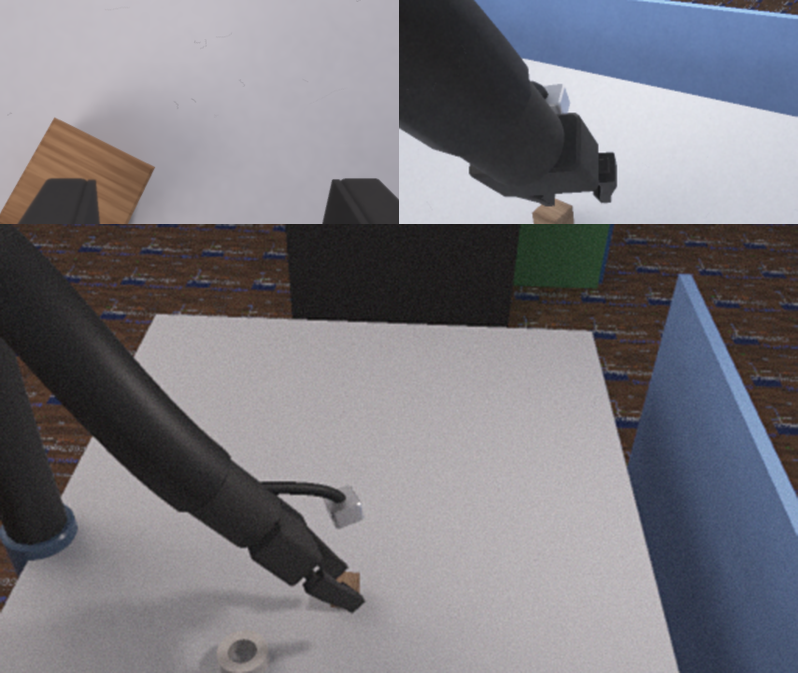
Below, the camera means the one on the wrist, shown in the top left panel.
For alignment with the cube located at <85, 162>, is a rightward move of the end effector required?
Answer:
No.
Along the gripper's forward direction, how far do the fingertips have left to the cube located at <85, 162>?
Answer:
24 millimeters.
